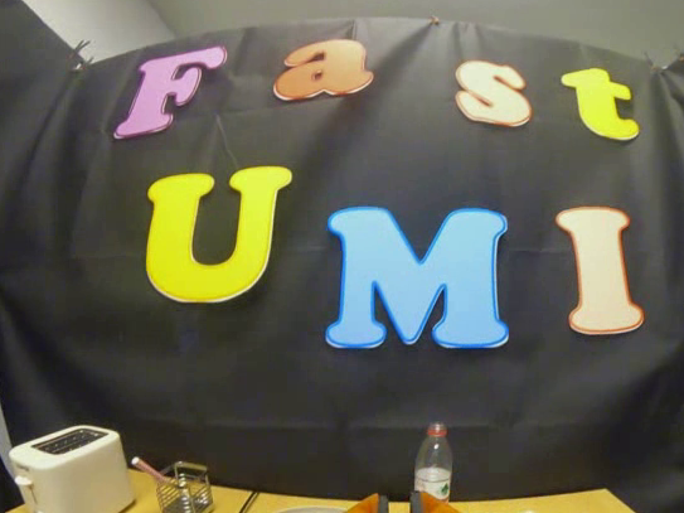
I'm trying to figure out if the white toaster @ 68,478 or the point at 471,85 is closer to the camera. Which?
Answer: white toaster @ 68,478
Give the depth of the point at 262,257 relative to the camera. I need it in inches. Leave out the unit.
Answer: 31.1
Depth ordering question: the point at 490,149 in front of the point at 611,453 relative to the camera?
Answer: no
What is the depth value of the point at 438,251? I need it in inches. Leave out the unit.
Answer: 29.9
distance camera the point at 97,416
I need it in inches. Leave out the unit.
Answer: 28.8
